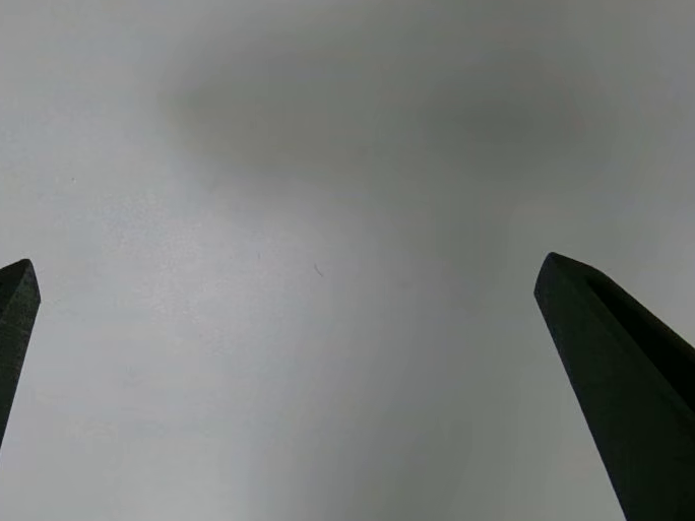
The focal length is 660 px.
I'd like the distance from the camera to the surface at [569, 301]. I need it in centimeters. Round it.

12 cm

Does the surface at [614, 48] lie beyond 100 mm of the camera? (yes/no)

Yes

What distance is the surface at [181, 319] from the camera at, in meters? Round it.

0.22 m

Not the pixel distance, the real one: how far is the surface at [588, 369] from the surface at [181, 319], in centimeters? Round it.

15 cm

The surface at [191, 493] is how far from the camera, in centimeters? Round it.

24 cm

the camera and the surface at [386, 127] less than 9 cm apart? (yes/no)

No

